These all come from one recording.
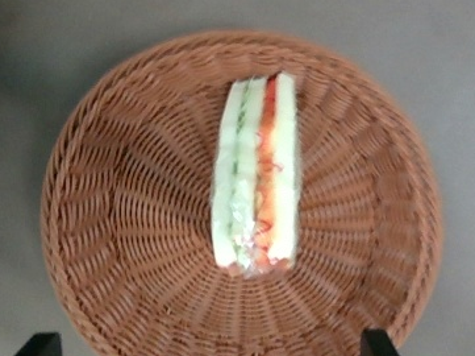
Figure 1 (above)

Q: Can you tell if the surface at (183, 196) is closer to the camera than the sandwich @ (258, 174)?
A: Nope.
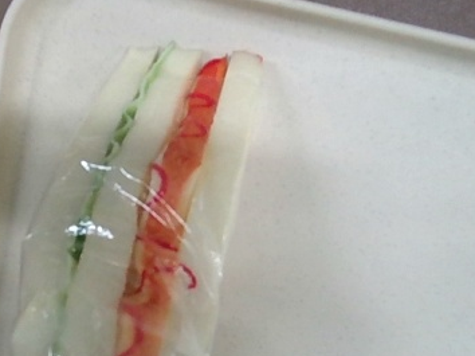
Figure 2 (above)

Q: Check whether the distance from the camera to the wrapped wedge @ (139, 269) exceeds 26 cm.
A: Nope.
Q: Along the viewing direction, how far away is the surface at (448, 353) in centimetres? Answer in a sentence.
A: The depth is 19.6 cm.
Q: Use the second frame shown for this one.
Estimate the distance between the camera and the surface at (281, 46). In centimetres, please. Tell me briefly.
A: 18.5 cm, roughly.
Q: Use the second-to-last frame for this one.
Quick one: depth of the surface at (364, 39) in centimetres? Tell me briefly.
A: Looks like 38.6 cm.
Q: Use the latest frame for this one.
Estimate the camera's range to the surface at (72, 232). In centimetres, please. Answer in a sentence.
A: The camera is 12.4 cm from the surface at (72, 232).
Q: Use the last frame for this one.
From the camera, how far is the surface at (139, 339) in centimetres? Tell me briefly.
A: About 11.1 cm.
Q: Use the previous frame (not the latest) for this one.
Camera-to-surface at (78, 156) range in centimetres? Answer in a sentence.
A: It's about 38.3 cm away.
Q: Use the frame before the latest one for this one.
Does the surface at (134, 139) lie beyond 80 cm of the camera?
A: Nope.
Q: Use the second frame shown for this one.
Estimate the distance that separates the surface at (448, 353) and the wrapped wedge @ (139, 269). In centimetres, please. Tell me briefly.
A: Around 13.2 cm.
